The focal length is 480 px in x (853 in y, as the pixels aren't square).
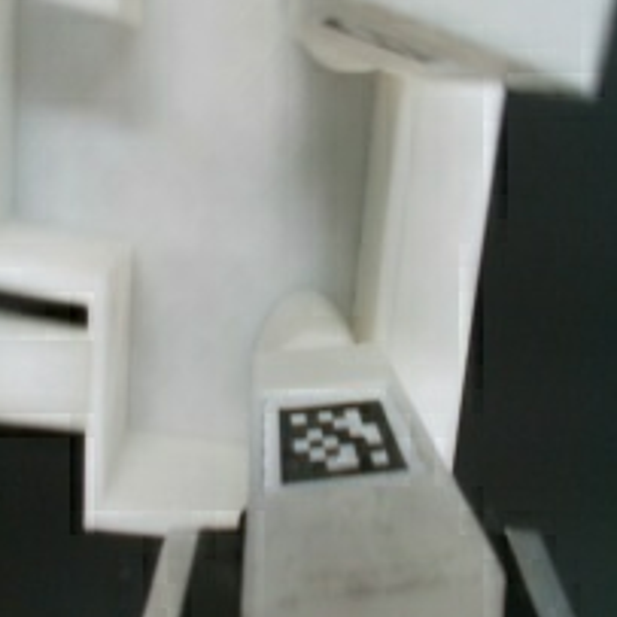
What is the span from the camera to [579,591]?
0.558ft

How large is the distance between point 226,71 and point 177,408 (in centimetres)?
5.7

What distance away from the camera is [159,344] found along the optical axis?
0.459 feet

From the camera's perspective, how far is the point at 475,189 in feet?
0.382

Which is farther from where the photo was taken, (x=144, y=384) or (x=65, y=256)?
(x=144, y=384)

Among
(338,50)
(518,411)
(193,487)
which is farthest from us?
(518,411)

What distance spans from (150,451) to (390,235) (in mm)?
75

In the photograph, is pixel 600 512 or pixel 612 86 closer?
pixel 612 86

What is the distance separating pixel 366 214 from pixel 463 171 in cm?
3.1

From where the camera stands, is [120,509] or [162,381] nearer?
[120,509]

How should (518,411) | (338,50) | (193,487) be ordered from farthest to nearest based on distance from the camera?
(518,411)
(193,487)
(338,50)

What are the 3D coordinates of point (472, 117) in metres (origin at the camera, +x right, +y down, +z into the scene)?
(0.039, -0.026, 0.114)

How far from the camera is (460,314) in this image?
0.397ft

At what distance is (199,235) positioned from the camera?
0.137 metres

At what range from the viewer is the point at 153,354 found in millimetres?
140

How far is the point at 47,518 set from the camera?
0.473 feet

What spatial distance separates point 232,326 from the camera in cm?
14.2

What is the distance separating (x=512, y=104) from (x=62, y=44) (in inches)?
4.95

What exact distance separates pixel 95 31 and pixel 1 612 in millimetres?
101

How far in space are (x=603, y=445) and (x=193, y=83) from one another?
149 mm

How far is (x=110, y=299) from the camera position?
11.6 centimetres

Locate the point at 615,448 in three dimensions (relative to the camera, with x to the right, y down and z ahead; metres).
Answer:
(0.106, 0.027, 0.164)

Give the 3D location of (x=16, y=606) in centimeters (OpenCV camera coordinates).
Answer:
(-8.8, 5.1, 14.7)
